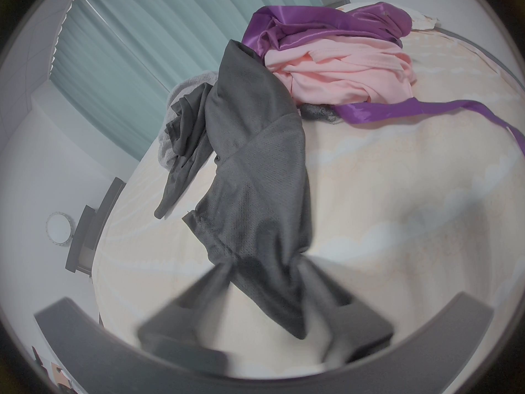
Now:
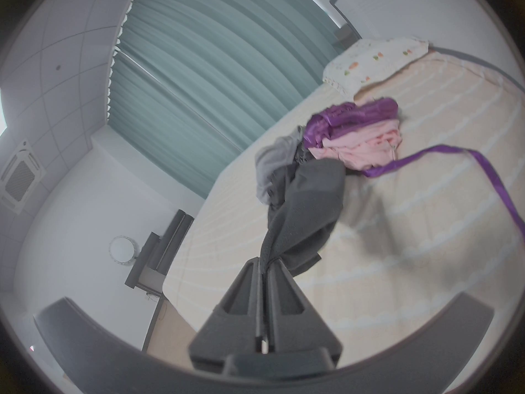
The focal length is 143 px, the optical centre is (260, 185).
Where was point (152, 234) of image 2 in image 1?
[86, 207]
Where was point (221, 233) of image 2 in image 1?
[130, 210]
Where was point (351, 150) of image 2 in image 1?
[321, 65]
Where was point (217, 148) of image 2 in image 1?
[160, 105]
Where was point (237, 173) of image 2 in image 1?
hidden
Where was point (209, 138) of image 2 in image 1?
[152, 92]
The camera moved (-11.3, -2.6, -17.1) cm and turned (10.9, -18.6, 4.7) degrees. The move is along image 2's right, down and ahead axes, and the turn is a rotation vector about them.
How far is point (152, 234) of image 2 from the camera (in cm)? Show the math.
Same point in image 1: (86, 207)
Lens distortion: too large to triangulate
Depth by eye: about 200.0 cm
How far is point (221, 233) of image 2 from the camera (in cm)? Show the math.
Same point in image 1: (130, 210)
Lens distortion: too large to triangulate
Depth by eye: about 65.4 cm
